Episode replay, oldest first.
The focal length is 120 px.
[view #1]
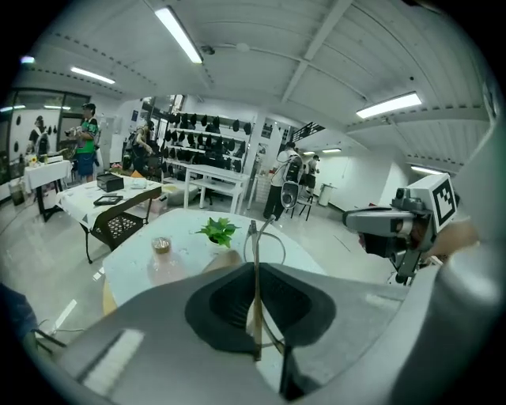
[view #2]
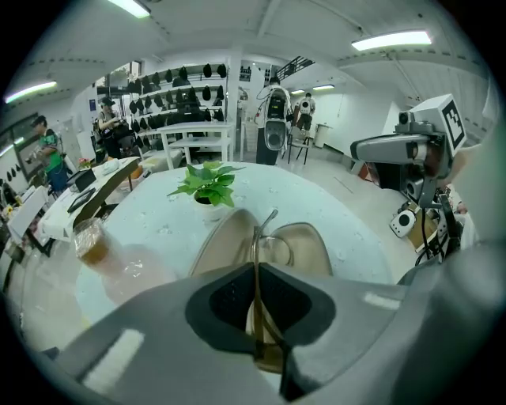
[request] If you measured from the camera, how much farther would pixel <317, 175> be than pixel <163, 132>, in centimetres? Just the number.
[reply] 128
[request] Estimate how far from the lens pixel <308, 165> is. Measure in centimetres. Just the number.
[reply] 257
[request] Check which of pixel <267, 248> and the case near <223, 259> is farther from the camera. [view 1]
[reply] pixel <267, 248>
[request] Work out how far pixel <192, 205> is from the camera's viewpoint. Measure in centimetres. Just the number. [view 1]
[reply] 201
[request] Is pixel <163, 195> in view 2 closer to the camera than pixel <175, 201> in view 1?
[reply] yes
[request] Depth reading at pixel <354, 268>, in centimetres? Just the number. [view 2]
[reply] 15
